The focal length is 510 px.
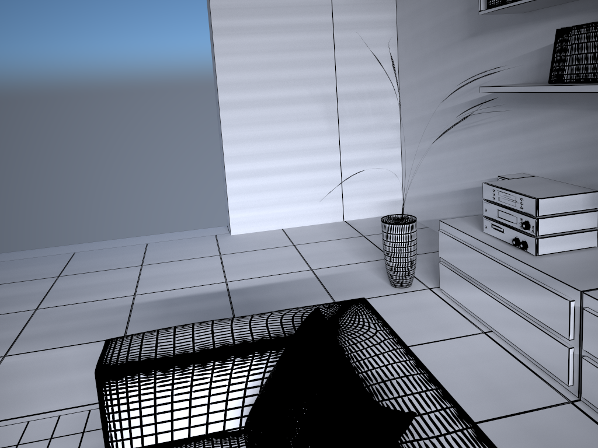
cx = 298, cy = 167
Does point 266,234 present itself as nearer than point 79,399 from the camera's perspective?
No

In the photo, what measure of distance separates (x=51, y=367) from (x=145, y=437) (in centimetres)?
134

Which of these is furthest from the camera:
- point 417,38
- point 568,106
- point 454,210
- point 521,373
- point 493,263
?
point 417,38

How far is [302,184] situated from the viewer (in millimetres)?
4720

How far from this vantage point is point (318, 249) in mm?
4086

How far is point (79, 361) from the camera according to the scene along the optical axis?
2.59 metres

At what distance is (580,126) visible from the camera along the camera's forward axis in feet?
8.62

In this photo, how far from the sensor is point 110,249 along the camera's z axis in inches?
175

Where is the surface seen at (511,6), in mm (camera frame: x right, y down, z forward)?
(1087, -822, 2629)

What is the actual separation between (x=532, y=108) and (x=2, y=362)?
10.5 feet

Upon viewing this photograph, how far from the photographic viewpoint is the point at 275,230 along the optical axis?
186 inches

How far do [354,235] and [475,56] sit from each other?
175 centimetres

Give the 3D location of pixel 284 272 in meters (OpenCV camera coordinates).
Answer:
(-0.11, 0.75, 3.64)

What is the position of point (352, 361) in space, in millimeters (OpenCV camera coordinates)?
(146, 530, 1402)

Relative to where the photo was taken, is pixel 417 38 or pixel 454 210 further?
pixel 417 38

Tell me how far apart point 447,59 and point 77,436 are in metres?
3.30

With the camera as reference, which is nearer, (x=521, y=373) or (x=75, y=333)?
(x=521, y=373)

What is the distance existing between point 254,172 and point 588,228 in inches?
111

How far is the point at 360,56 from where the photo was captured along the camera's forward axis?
15.3ft

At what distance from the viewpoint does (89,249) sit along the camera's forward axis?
4.50 m

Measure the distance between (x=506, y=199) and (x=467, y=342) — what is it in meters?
0.73

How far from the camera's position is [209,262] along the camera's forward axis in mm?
3957

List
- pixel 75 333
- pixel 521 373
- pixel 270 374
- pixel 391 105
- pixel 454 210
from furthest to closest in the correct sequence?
pixel 391 105 > pixel 454 210 > pixel 75 333 > pixel 521 373 > pixel 270 374
